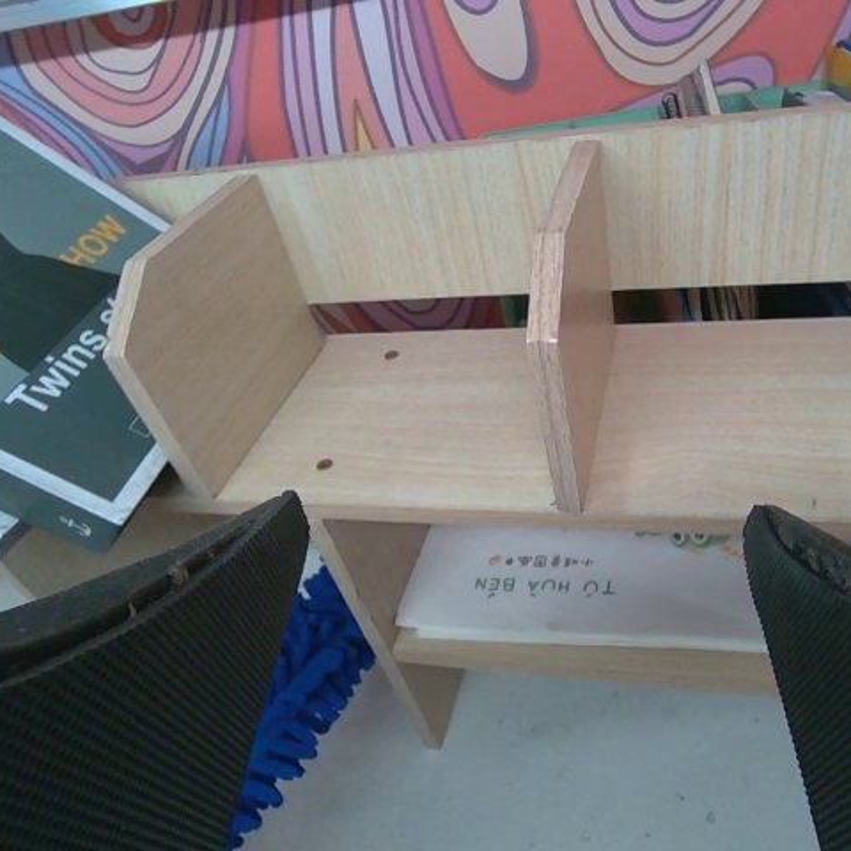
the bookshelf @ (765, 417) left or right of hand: right
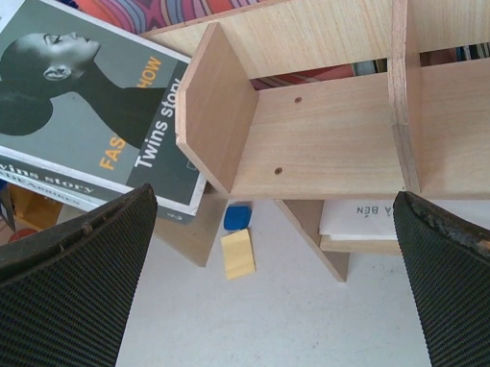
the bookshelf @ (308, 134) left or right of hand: right
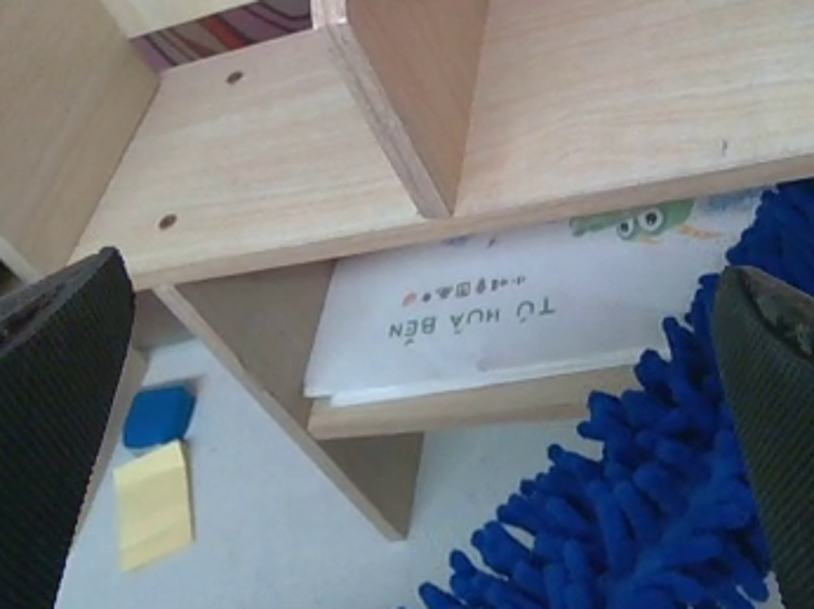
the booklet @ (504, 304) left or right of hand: right
